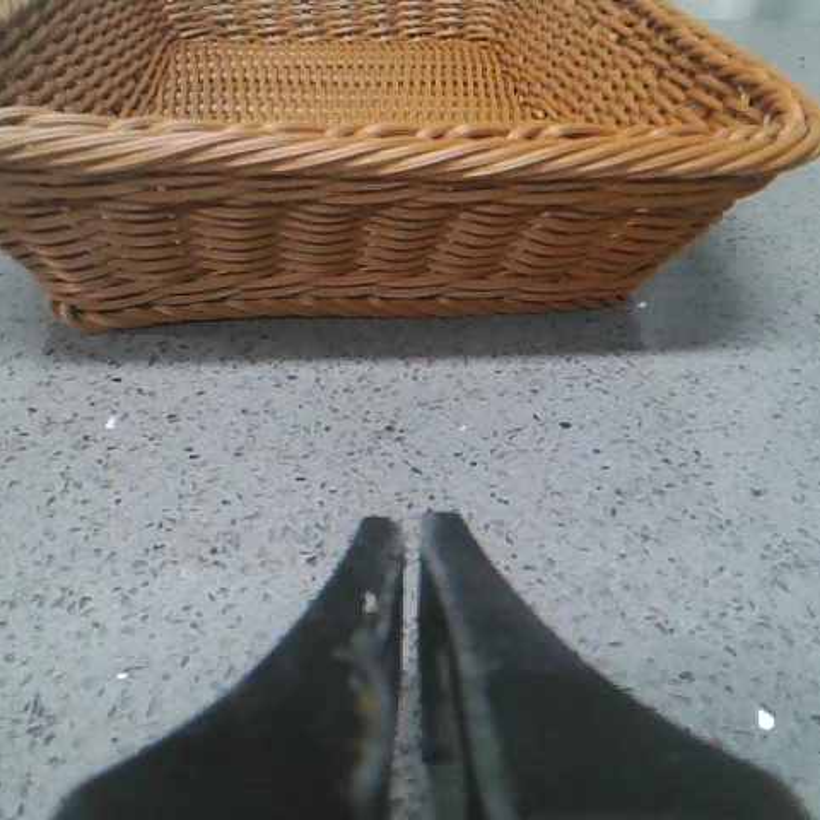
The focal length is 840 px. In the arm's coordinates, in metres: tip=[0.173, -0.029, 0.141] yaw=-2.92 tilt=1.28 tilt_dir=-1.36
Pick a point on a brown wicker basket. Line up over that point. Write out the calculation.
Brown wicker basket: pixel (340, 173)
Where the gripper would land: (387, 756)
Offset right in the picture ≈ -0.016 m
Offset up in the picture ≈ 0.102 m
Picture right, in the arm's axes = (cos(yaw), sin(yaw)) = (cos(-2.92), sin(-2.92)) = (-0.976, -0.220)
Picture up, in the arm's axes = (-sin(yaw), cos(yaw)) = (0.220, -0.976)
Move = offset right × picture right + offset up × picture up = -0.016 × (-0.976, -0.220) + 0.102 × (0.220, -0.976) = (0.038, -0.096) m
New position = tip + move = (0.173, -0.029) + (0.038, -0.096) = (0.211, -0.125) m
Distance to move = √(0.038² + (-0.096)²) = 0.103 m
Already lined up (within 0.02 m)? 0.103 ≥ 0.02, so no
